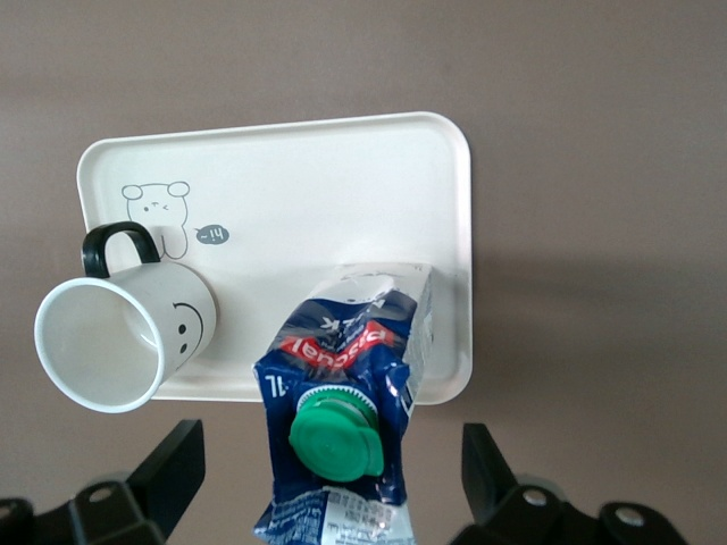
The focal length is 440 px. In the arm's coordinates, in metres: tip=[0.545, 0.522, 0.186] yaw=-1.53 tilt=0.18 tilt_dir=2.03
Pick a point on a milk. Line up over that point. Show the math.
Milk: pixel (353, 340)
Where the gripper would land: (337, 434)
Offset right in the image ≈ 0.002 m
Offset up in the image ≈ 0.028 m
Image right, in the arm's axes = (cos(yaw), sin(yaw)) = (cos(-1.53), sin(-1.53)) = (0.041, -0.999)
Image up, in the arm's axes = (-sin(yaw), cos(yaw)) = (0.999, 0.041)
Move = offset right * image right + offset up * image up = 0.002 * (0.041, -0.999) + 0.028 * (0.999, 0.041) = (0.028, -0.001) m
New position = tip + move = (0.545, 0.522) + (0.028, -0.001) = (0.573, 0.521) m
Distance to move = sqrt(0.028^2 + (-0.001)^2) = 0.028 m
Lined up before moving (within 0.02 m)? 0.028 >= 0.02, so no
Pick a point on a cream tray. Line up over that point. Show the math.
Cream tray: pixel (341, 192)
Where the gripper would land: (337, 434)
Offset right in the image ≈ -0.034 m
Offset up in the image ≈ 0.088 m
Image right, in the arm's axes = (cos(yaw), sin(yaw)) = (cos(-1.53), sin(-1.53)) = (0.041, -0.999)
Image up, in the arm's axes = (-sin(yaw), cos(yaw)) = (0.999, 0.041)
Move = offset right * image right + offset up * image up = -0.034 * (0.041, -0.999) + 0.088 * (0.999, 0.041) = (0.087, 0.038) m
New position = tip + move = (0.545, 0.522) + (0.087, 0.038) = (0.632, 0.560) m
Distance to move = sqrt(0.087^2 + 0.038^2) = 0.095 m
Lined up before moving (within 0.02 m)? 0.095 >= 0.02, so no
